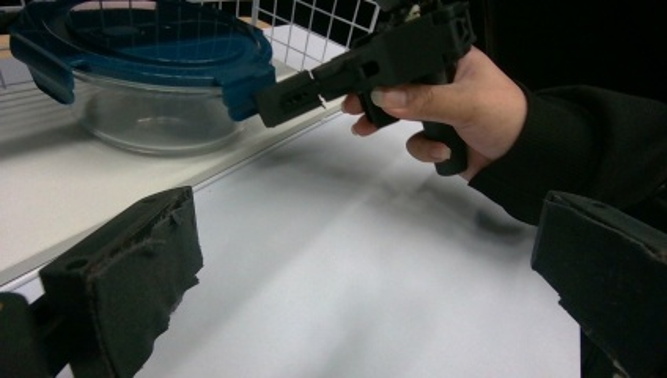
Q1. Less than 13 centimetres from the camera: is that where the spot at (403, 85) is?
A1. No

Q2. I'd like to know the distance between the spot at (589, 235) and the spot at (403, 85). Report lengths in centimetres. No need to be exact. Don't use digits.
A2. Fifteen centimetres

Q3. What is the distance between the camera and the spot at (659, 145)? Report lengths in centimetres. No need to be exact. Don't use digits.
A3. Twenty-three centimetres

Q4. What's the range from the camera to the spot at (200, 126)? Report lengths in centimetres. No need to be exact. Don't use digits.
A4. Twenty-four centimetres

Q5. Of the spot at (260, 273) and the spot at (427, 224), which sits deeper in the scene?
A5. The spot at (427, 224)

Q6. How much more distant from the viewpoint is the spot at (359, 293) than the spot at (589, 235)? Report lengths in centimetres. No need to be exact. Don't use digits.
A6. Fourteen centimetres

